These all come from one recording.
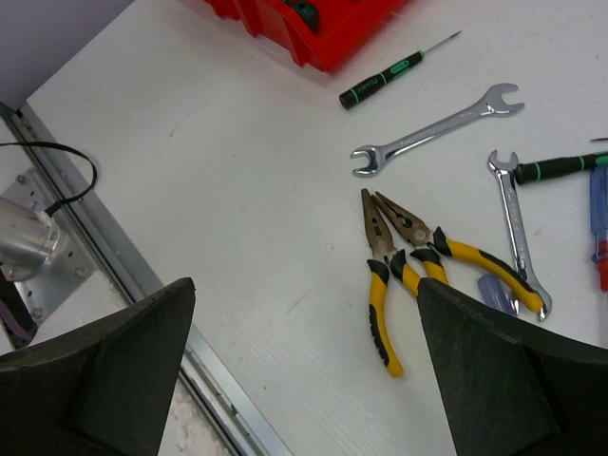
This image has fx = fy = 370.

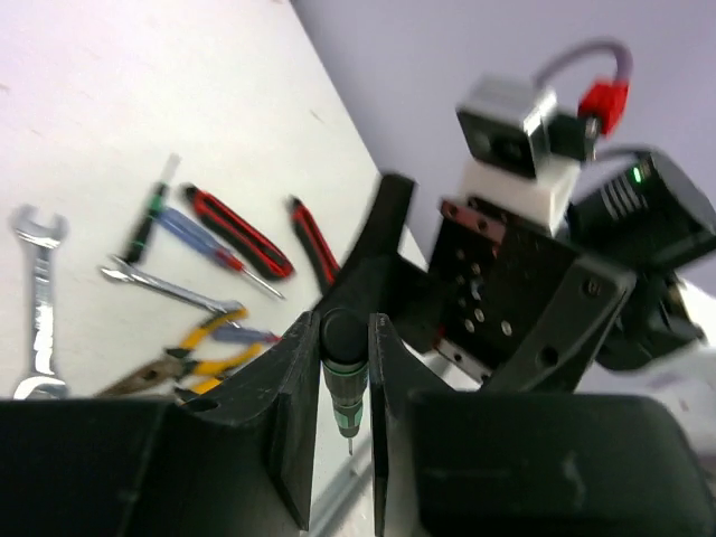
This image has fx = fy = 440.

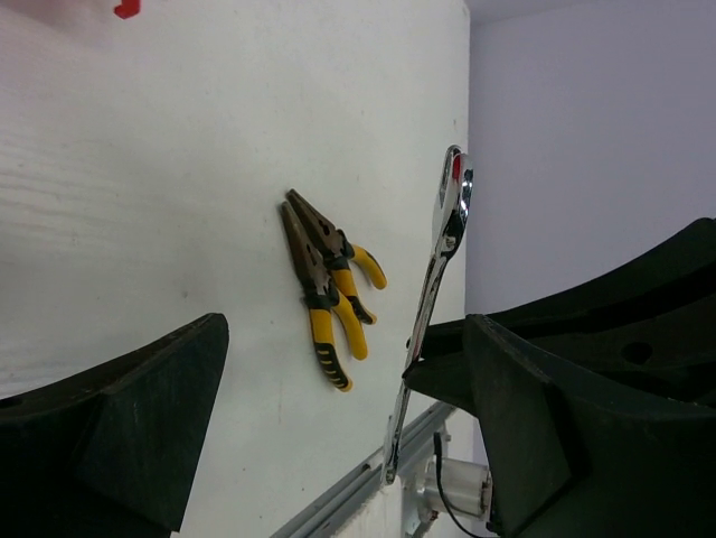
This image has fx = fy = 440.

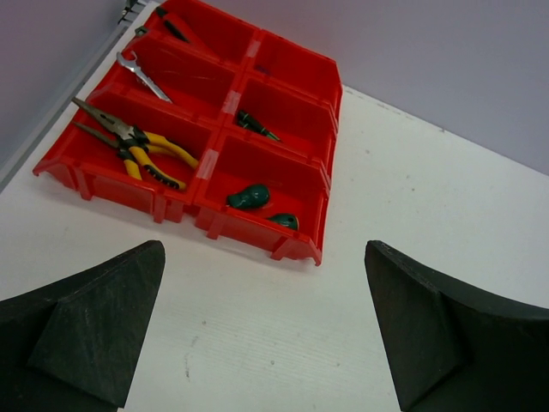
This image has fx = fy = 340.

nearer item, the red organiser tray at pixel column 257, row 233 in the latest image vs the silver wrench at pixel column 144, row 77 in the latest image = The red organiser tray
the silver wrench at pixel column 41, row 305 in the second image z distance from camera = 0.339 m
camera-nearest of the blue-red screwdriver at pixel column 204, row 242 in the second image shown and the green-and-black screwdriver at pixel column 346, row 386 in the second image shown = The green-and-black screwdriver
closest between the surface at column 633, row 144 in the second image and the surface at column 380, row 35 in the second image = The surface at column 633, row 144 in the second image
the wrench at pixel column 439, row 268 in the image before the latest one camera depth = 0.137 m
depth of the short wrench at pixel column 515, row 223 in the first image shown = 0.308 m
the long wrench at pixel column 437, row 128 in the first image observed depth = 0.356 m
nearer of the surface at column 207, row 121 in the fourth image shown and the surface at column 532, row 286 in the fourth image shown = The surface at column 207, row 121 in the fourth image shown
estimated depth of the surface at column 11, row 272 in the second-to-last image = 0.153 m
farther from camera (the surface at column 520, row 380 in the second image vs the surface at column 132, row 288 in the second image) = The surface at column 132, row 288 in the second image
